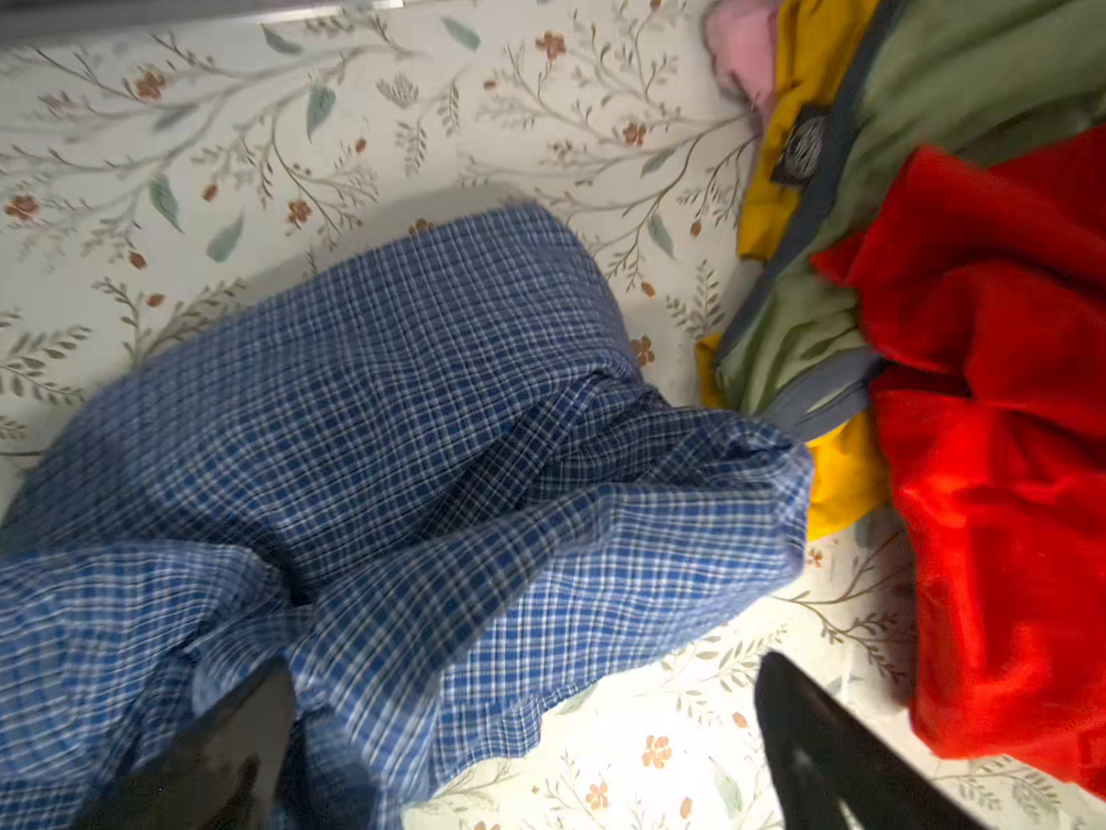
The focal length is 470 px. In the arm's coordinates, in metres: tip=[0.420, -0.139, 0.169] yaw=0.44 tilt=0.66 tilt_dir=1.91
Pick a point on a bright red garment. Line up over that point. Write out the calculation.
Bright red garment: pixel (1013, 269)
Spot straight below the gripper: (507, 632)
Gap right in the picture: about 0.209 m
Gap up in the picture: about 0.123 m
Picture right, in the arm's axes = (cos(yaw), sin(yaw)) = (cos(0.44), sin(0.44)) = (0.905, 0.426)
Picture up, in the arm's axes = (-sin(yaw), cos(yaw)) = (-0.426, 0.905)
Move = gap right * picture right + gap up * picture up = 0.209 * (0.905, 0.426) + 0.123 * (-0.426, 0.905) = (0.137, 0.200) m
Target = tip + move = (0.420, -0.139) + (0.137, 0.200) = (0.557, 0.061) m
Distance to move = sqrt(0.137^2 + 0.200^2) = 0.242 m
Lined up before the move (within 0.02 m)? 0.242 >= 0.02, so no
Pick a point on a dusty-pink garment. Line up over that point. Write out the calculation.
Dusty-pink garment: pixel (755, 56)
Spot straight below the gripper: (507, 632)
Gap right in the picture: about 0.155 m
Gap up in the picture: about 0.286 m
Picture right, in the arm's axes = (cos(yaw), sin(yaw)) = (cos(0.44), sin(0.44)) = (0.905, 0.426)
Picture up, in the arm's axes = (-sin(yaw), cos(yaw)) = (-0.426, 0.905)
Move = gap right * picture right + gap up * picture up = 0.155 * (0.905, 0.426) + 0.286 * (-0.426, 0.905) = (0.018, 0.325) m
Target = tip + move = (0.420, -0.139) + (0.018, 0.325) = (0.438, 0.186) m
Distance to move = sqrt(0.018^2 + 0.325^2) = 0.325 m
Lined up before the move (within 0.02 m)? 0.325 >= 0.02, so no
